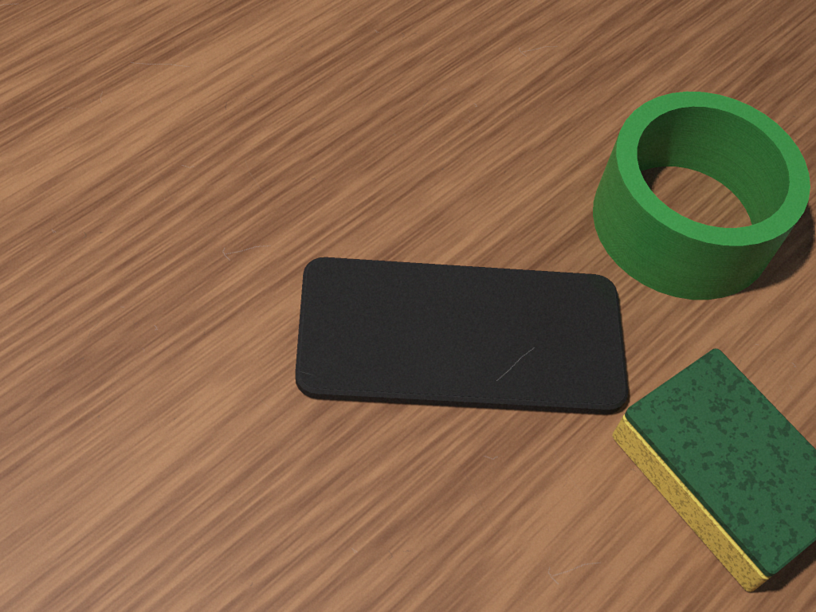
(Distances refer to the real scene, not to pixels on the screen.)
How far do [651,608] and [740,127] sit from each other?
24.8 centimetres

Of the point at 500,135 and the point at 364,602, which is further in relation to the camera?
the point at 500,135

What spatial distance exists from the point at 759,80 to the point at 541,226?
180mm

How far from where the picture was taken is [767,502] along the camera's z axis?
17.56 inches

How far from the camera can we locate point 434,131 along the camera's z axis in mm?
575

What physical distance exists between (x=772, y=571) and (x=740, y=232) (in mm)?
158

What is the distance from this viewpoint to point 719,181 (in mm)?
574

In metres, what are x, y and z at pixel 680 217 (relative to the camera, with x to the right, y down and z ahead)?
(0.128, -0.042, 0.497)

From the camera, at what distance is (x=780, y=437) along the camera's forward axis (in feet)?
1.52

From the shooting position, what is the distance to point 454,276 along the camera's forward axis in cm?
51.6

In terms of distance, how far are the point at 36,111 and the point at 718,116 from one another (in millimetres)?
356

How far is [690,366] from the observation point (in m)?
0.48

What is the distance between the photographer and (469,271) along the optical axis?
519mm

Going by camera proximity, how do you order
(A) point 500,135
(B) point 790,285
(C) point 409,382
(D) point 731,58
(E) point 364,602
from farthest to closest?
(D) point 731,58 > (A) point 500,135 > (B) point 790,285 > (C) point 409,382 > (E) point 364,602

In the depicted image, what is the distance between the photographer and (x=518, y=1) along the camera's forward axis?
2.082 ft

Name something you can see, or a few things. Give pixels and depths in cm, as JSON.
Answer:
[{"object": "phone", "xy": [460, 336], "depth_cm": 49.9}, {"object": "sponge", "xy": [727, 466], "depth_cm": 45.3}]

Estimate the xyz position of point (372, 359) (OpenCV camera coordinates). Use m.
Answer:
(-0.016, 0.025, 0.488)

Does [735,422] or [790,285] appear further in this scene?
[790,285]
